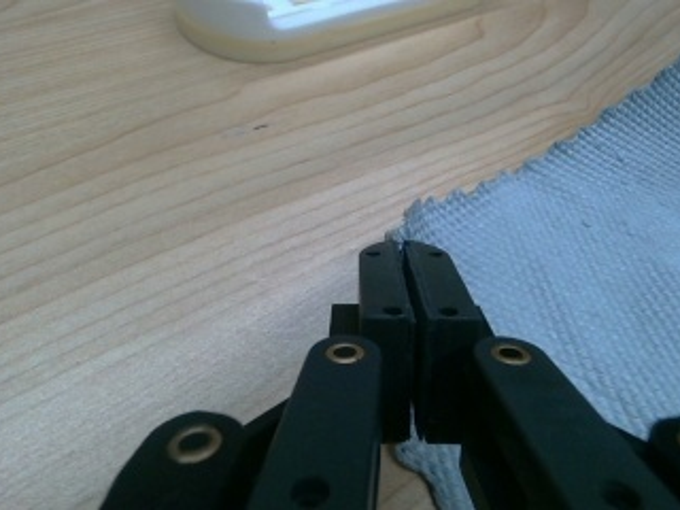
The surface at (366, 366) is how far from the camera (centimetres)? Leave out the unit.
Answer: 6.7
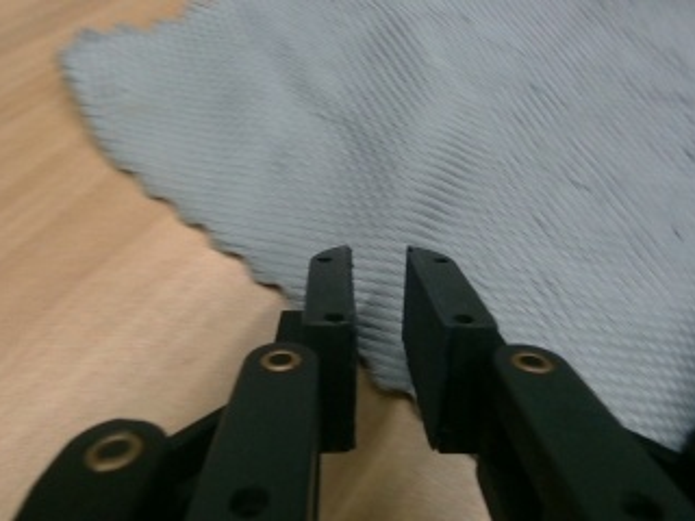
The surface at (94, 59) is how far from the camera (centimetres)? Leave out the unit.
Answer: 15.1
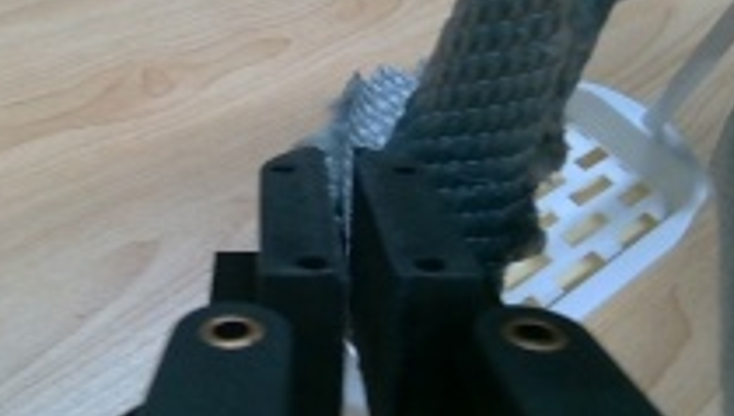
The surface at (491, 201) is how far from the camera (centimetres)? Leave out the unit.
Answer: 13.1
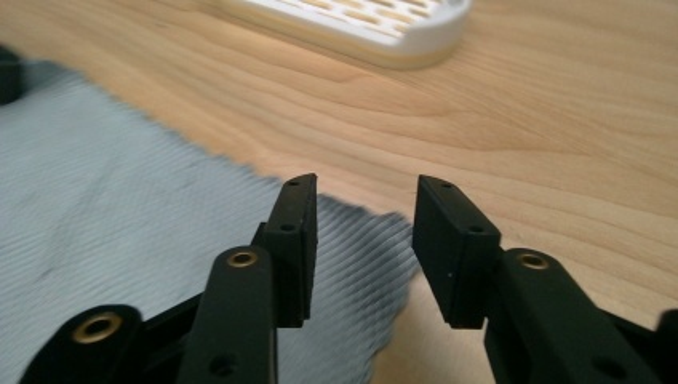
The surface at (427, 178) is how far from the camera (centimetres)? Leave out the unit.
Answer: 9.8
